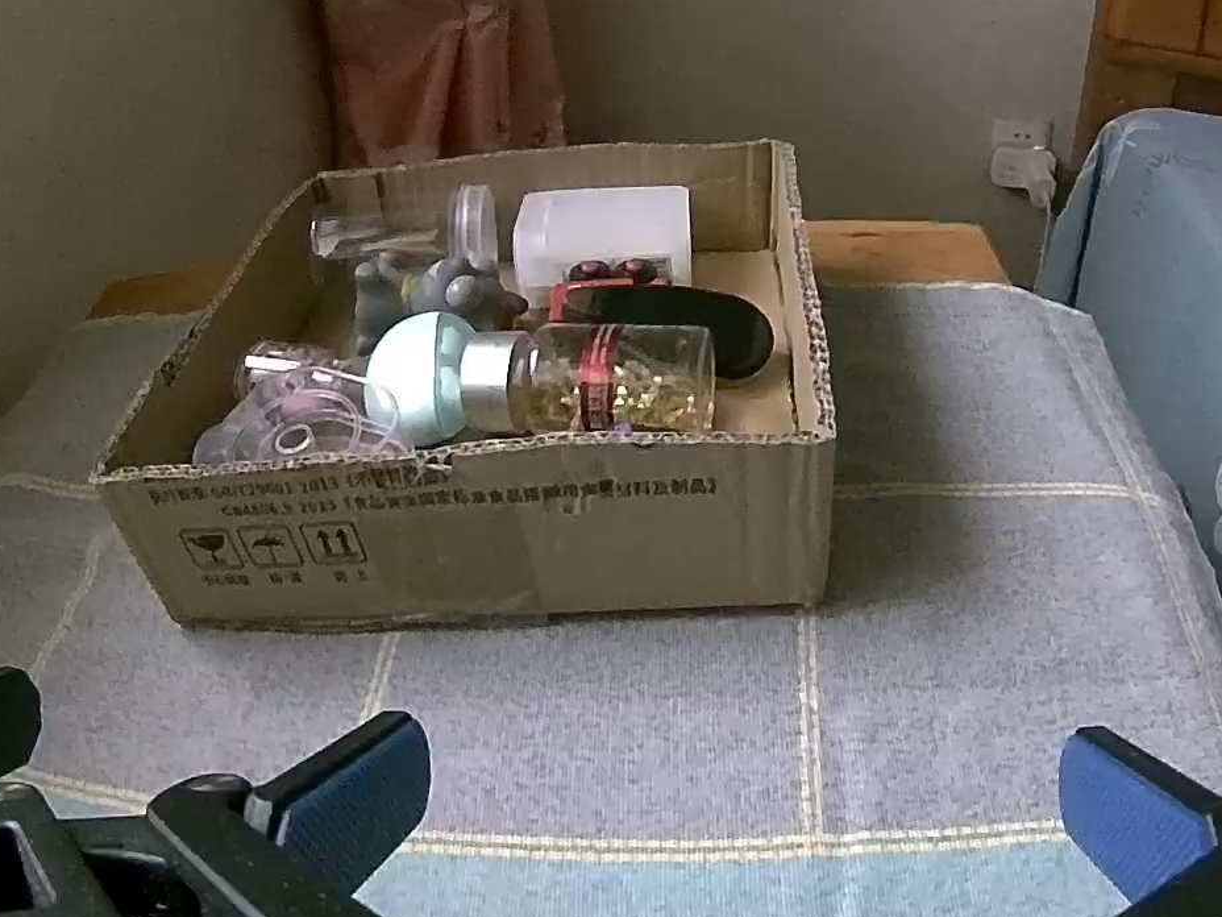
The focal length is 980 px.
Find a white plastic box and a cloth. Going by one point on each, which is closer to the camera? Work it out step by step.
White plastic box: at (602, 229), depth ≈ 44.1 cm
Cloth: at (809, 676), depth ≈ 32.3 cm
Comparison: 32.3 < 44.1
Closer: cloth
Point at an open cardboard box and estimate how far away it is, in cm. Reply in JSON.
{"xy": [516, 540], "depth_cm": 30.6}
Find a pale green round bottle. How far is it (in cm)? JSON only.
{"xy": [424, 376], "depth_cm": 36.9}
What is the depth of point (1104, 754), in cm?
11.9
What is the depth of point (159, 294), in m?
0.51
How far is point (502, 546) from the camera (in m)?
0.31
